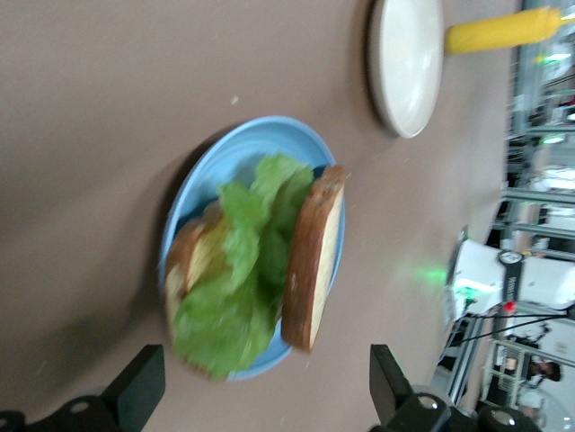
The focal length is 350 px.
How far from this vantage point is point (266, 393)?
33.8 cm

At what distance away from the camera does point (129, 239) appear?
21.0cm

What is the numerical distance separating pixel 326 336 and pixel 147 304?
0.251m

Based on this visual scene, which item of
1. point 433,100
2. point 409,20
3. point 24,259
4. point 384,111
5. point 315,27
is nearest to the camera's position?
point 24,259

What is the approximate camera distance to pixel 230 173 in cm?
25.8

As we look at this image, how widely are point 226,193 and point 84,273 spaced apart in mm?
91

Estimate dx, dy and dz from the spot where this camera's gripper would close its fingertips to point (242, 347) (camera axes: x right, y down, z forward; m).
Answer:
(-0.020, 0.019, 0.055)

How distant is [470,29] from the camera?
587 millimetres

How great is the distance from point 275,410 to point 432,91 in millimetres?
483

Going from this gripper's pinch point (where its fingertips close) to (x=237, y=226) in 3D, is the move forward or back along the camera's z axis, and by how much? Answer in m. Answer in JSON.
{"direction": "forward", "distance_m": 0.042}

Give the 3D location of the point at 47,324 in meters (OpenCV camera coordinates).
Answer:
(-0.127, 0.055, 0.180)

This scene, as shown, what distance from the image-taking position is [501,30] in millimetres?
562

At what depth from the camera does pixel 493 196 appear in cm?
134.1

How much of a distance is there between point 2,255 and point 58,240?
2.4 cm

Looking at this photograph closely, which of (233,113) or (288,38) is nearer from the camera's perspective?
(233,113)

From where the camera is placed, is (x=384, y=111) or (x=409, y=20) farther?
(x=409, y=20)

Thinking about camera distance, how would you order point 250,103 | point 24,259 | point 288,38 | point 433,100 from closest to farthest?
point 24,259, point 250,103, point 288,38, point 433,100

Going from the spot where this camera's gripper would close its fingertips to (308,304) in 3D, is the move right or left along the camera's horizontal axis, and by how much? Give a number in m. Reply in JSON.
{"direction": "right", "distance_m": 0.021}

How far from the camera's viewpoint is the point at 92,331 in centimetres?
19.9

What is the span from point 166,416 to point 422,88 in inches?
20.16

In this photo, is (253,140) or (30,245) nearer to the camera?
(30,245)

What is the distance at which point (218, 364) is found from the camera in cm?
20.9

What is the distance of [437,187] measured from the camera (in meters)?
0.705

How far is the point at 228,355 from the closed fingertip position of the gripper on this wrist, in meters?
0.058

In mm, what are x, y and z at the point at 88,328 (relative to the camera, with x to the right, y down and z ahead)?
(-115, 62, 197)

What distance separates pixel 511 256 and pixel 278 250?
0.868 meters

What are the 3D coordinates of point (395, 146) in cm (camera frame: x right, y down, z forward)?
(15.4, -10.7, 50.7)
